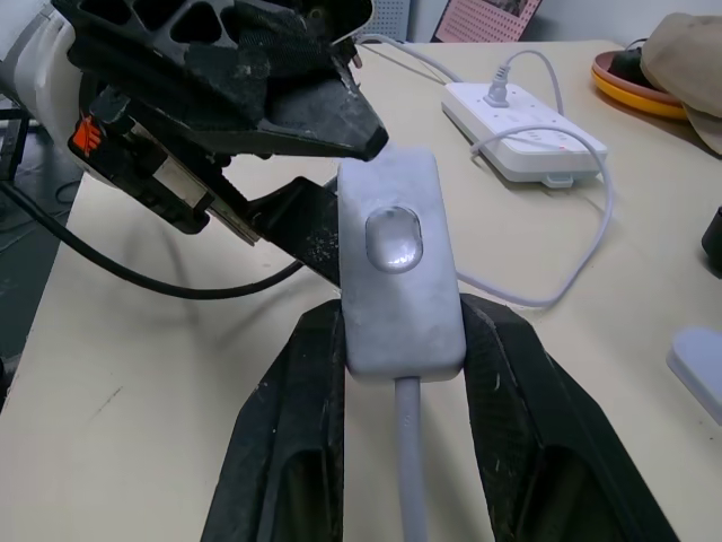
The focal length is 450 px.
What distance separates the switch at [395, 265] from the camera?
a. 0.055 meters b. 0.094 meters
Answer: b.
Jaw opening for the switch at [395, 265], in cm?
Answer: 1.2 centimeters
